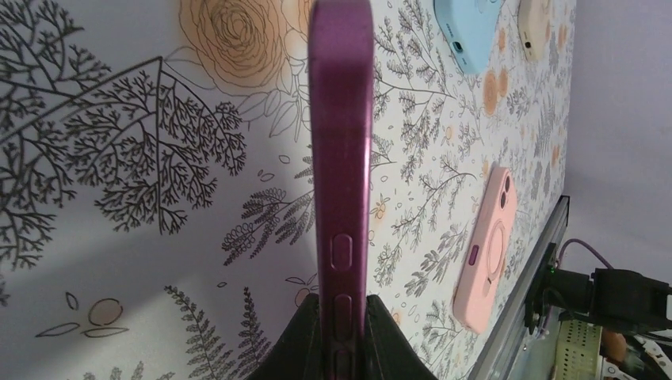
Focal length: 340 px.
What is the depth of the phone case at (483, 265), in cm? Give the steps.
Physical span ≈ 14.9 cm
Endpoints: (466, 326), (510, 175)
Apparent span = √((510 − 466)² + (326 − 175)²) = 157 px
Depth = focal length × physical span ÷ apparent span = 340 × 14.9 ÷ 157 = 32.3 cm
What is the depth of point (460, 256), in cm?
28.5
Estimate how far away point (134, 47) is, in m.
0.09
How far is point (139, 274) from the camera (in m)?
0.09
